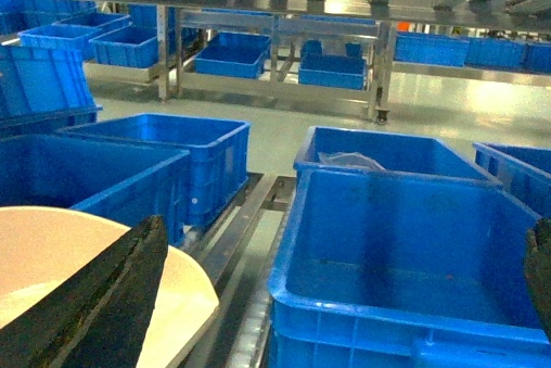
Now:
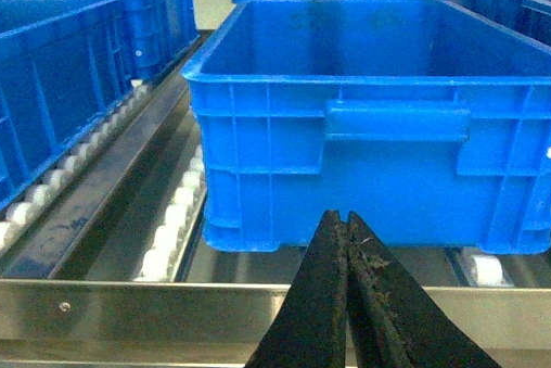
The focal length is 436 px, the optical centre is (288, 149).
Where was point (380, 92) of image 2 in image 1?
[473, 340]
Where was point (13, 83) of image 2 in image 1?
hidden
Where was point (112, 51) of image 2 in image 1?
[173, 202]
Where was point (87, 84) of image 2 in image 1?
hidden
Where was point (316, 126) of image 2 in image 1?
[400, 362]
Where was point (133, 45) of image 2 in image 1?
[191, 192]
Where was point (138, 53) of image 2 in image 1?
[194, 201]
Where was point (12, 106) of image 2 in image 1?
hidden
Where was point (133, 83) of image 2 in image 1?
[184, 229]
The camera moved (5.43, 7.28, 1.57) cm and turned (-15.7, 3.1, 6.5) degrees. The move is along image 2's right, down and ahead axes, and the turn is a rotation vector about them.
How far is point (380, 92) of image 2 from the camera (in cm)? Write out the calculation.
In image 1: (473, 340)
Lens distortion: small
With the camera's turn undone = (473, 340) rotated by (15.7, -3.1, -6.5) degrees = (446, 189)
Parallax in y = 189 - 92 = 97 px
Pixels from centre = 189 - 149 = 40 px
Depth = (focal length * move down - pixels from centre * move ahead) / parallax = (436 * 7.28 - 40 * 1.57) / 97 = (3174.08 - 62.8) / 97 = 3111.28 / 97 = 32.1 cm
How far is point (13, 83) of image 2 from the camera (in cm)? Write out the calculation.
In image 1: hidden, so can't triangulate
Depth by eye: about 46.0 cm
